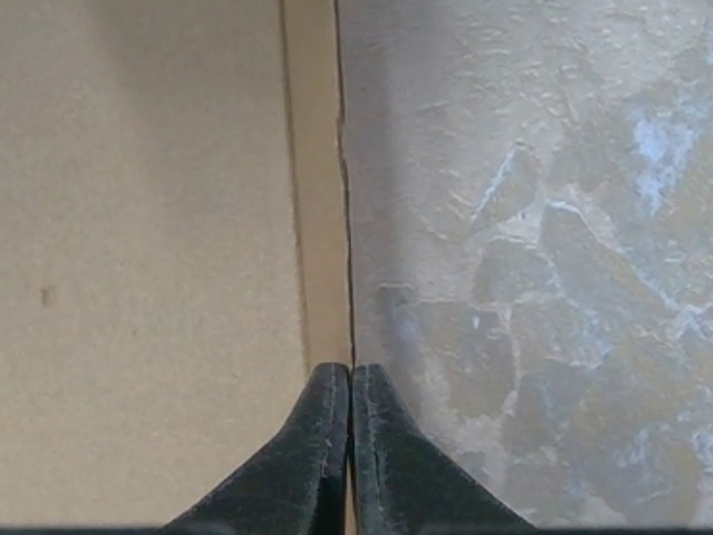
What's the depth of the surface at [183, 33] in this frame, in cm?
about 19.2 centimeters
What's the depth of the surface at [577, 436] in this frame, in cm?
about 19.4 centimeters
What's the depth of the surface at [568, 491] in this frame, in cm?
about 19.5 centimeters
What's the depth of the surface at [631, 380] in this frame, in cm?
about 19.3 centimeters
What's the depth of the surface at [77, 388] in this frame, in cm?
about 19.8 centimeters
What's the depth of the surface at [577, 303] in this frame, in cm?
about 19.3 centimeters
